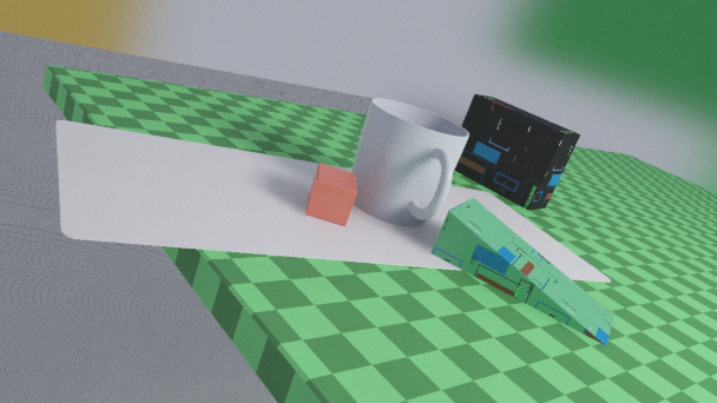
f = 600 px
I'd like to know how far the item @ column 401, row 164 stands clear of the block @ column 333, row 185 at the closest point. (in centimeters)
0.9 cm
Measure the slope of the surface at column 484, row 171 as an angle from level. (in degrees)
90°
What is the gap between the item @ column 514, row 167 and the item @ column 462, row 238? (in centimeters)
21.2 cm
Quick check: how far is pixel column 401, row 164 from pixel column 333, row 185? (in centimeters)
6.9 cm
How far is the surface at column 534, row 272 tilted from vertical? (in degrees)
75°
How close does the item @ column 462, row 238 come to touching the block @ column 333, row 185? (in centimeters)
7.6 cm
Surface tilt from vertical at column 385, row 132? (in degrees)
2°
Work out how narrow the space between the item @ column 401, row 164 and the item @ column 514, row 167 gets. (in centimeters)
19.9 cm
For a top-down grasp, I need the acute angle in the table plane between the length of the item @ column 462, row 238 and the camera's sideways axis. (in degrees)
29°
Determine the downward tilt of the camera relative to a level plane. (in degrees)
19°
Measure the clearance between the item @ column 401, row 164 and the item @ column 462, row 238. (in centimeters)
0.7 cm
